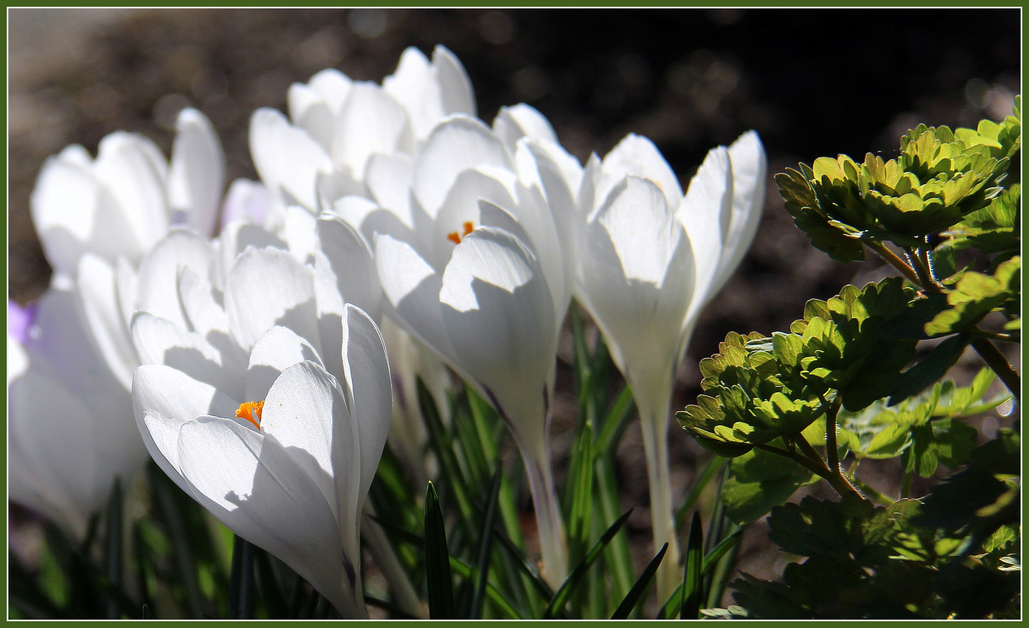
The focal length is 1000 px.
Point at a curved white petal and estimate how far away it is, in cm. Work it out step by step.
Location: (501, 326)
Endpoints: (479, 227), (534, 453)
Span in the image = √((534 − 479)² + (453 − 227)²) = 233 px
Real span ≈ 5.3 cm
Distance from the camera = focal length × real span ÷ span in the image = 1000 × 5.3 ÷ 233 = 22.7 cm
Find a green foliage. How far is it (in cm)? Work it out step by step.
Location: (901, 189)
Endpoints: (794, 220), (1019, 148)
Span in the image = √((1019 − 794)² + (220 − 148)²) = 236 px
Real span ≈ 4.6 cm
Distance from the camera = focal length × real span ÷ span in the image = 1000 × 4.6 ÷ 236 = 19.5 cm
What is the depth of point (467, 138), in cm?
25.6
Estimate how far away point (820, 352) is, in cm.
19.7
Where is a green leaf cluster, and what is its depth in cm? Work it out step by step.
Location: (801, 370)
Endpoints: (689, 430), (915, 296)
Span in the image = √((915 − 689)² + (430 − 296)²) = 263 px
Real span ≈ 5.2 cm
Distance from the camera = focal length × real span ÷ span in the image = 1000 × 5.2 ÷ 263 = 19.8 cm
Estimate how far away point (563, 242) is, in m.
0.239
